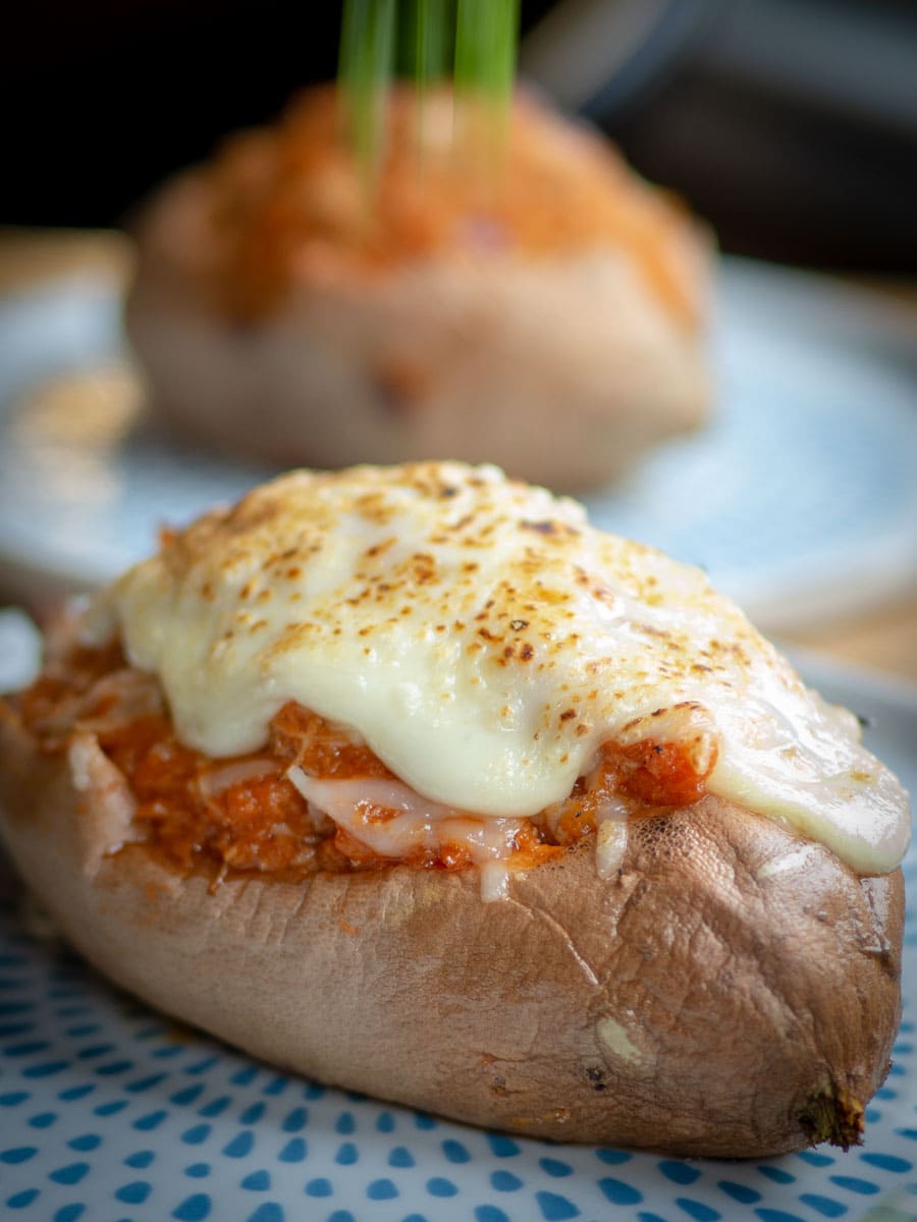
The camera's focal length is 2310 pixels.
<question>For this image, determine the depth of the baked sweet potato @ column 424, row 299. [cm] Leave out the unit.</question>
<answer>43.5</answer>
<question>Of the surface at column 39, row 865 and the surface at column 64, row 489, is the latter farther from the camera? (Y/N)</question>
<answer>Y</answer>
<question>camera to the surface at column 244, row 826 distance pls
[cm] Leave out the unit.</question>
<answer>27.1</answer>
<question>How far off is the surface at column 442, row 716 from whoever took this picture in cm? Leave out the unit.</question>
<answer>26.1</answer>
